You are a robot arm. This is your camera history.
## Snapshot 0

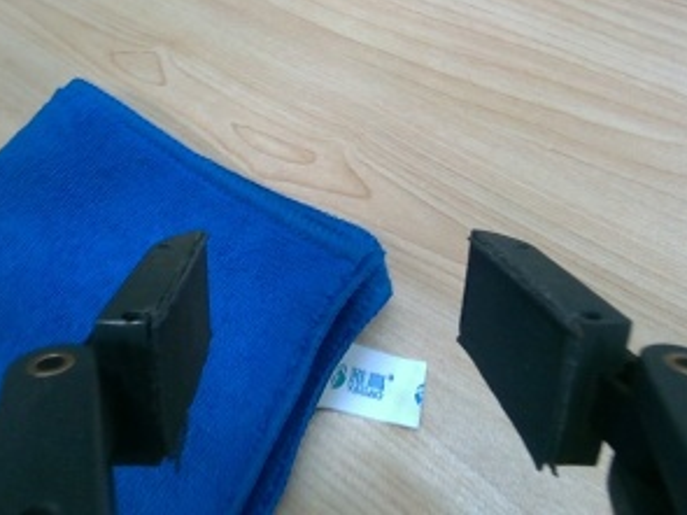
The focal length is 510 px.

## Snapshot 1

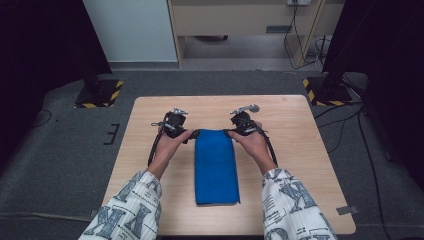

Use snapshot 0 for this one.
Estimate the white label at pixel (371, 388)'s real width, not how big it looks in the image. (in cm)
~2.0 cm
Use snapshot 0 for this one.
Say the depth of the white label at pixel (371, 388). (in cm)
~15.5 cm
